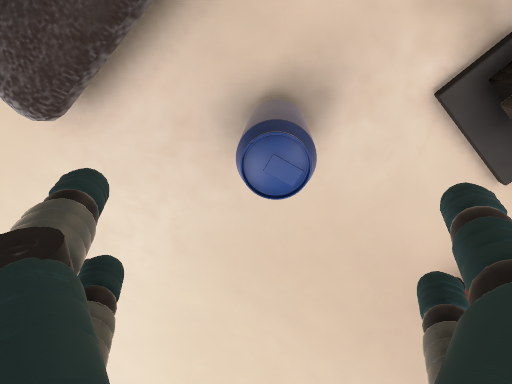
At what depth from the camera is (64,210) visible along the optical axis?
0.09m

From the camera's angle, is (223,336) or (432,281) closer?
(432,281)

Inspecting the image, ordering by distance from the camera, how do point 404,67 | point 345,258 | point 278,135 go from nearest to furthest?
point 278,135 < point 404,67 < point 345,258

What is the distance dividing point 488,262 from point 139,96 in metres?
0.32

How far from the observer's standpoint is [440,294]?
11.7cm

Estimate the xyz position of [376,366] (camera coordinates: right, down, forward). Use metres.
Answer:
(0.165, 0.239, 0.458)

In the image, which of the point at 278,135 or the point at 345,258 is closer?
the point at 278,135

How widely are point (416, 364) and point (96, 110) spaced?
19.87 inches

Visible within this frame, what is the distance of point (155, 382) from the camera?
1.638 ft

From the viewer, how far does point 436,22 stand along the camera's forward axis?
0.29 m

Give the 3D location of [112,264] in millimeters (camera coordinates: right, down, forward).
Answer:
(-56, 28, 130)

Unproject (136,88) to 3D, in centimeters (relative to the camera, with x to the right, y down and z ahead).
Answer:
(-11.7, -10.1, 32.7)

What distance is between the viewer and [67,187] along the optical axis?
0.10 m

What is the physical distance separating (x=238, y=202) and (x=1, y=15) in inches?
9.90

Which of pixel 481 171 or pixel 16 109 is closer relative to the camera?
pixel 16 109

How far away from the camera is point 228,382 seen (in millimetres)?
489

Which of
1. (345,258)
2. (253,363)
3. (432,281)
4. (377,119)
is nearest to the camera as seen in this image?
(432,281)

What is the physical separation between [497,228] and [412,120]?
26.9cm

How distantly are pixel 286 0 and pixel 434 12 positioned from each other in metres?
0.13

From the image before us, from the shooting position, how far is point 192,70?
1.040 feet

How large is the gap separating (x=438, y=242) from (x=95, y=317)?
372 mm

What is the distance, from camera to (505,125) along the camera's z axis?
0.31 m

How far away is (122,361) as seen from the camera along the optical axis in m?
0.48
